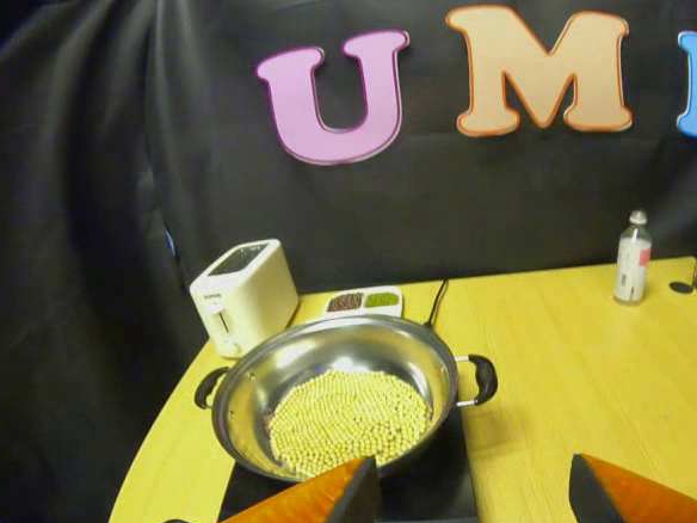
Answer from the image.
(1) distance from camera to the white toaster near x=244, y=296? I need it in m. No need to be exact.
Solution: 0.62 meters
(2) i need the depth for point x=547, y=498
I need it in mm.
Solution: 270 millimeters
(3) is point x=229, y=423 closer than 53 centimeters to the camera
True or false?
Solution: True
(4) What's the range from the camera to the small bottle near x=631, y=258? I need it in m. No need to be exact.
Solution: 0.51 meters
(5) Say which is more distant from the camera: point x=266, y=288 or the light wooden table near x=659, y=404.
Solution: Point x=266, y=288
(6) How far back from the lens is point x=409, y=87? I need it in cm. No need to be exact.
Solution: 62 centimeters
